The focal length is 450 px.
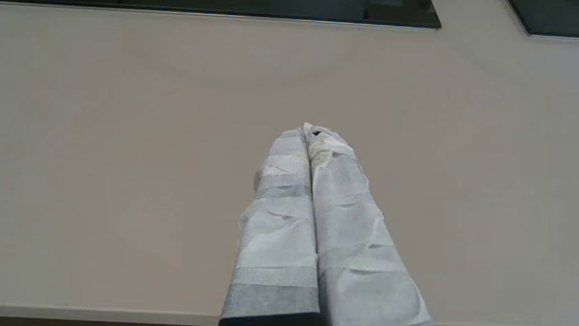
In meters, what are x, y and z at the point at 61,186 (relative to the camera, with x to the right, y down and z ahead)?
(-0.142, 0.015, 0.269)

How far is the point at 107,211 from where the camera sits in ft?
0.86

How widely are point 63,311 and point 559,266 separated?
278 mm

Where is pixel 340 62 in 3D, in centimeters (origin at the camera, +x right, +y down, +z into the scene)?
(4.1, -8.2, 36.6)

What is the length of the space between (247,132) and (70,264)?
0.14 m

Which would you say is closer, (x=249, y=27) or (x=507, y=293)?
(x=507, y=293)

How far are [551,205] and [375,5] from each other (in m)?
0.23

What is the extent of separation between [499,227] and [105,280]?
23.3cm

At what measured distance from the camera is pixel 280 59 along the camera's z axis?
1.190ft

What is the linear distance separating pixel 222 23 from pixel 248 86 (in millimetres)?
84

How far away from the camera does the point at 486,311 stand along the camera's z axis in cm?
24.3

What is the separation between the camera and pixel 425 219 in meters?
0.28

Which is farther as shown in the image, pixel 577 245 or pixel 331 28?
pixel 331 28

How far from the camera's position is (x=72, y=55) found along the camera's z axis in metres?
0.35

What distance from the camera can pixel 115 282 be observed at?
0.768 feet

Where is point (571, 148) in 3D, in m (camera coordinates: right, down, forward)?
(0.203, -0.011, 0.327)

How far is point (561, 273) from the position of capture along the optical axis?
0.859 ft

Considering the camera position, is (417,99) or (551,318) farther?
(417,99)

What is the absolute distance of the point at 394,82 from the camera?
1.171ft

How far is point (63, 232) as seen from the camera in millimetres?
250

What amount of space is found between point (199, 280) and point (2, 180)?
14.3 cm
